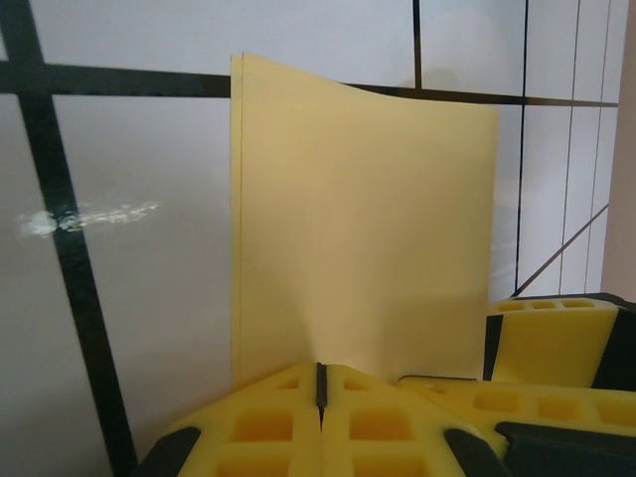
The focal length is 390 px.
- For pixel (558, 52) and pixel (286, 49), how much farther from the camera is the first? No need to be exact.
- Approximately 14 cm.
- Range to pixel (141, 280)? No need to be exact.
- Looks like 7 cm.
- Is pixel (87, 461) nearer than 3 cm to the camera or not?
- No.
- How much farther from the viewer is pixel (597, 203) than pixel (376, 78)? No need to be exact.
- That's about 26 cm.
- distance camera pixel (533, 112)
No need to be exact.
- Estimated at 20 cm.
